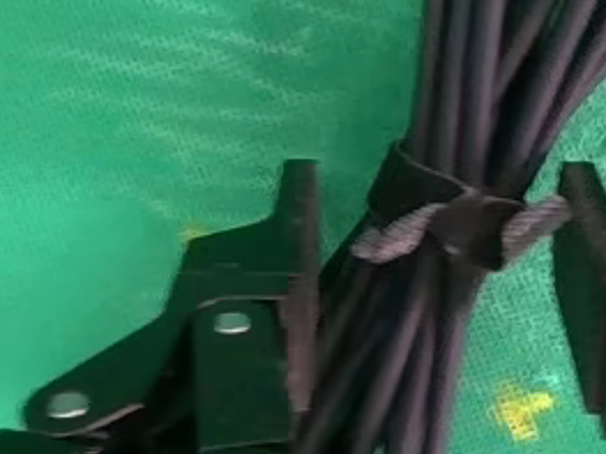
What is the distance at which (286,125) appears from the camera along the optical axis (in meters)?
0.177

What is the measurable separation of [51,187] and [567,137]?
0.092 meters

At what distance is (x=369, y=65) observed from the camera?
17.3 centimetres

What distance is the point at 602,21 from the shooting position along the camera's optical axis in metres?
0.153

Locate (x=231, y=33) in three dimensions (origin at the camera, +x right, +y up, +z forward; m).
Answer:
(-0.012, 0.034, 0.174)

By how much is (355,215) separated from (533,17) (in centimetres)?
4.8

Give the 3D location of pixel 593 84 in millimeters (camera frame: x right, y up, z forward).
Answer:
(47, 23, 158)

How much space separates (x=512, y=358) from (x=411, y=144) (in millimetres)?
50

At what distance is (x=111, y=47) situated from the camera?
0.176 m

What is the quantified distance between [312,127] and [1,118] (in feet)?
0.180

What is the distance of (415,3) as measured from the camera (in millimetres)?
170

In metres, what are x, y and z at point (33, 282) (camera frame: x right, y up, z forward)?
(-0.048, -0.010, 0.187)

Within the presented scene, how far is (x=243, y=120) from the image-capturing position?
0.177 metres

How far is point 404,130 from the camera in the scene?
0.175 metres

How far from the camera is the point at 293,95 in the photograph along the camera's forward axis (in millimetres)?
175

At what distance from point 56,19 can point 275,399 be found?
9.6 cm

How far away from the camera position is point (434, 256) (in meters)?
0.157
